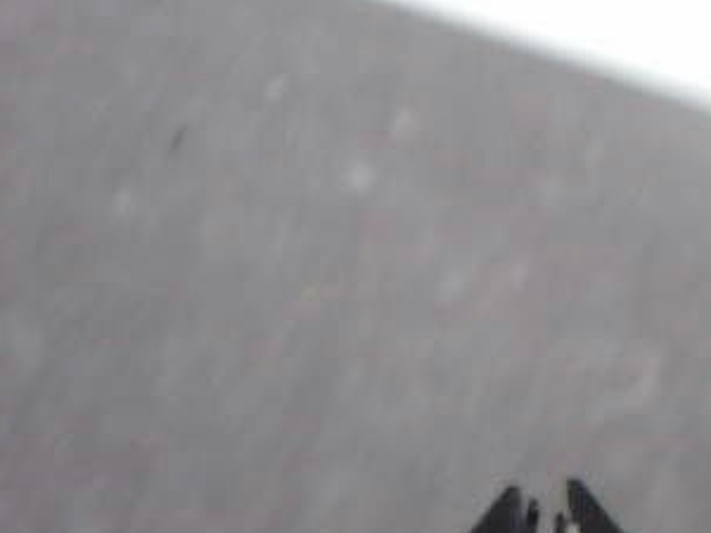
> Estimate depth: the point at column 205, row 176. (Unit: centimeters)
It's about 43.9 cm away.
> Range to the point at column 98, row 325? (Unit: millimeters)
I'd say 346 mm.
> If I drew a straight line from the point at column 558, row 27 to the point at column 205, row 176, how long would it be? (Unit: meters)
Approximately 0.365 m.
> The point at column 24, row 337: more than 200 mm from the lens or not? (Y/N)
Y.
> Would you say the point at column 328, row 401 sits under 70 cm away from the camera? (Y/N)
Y.
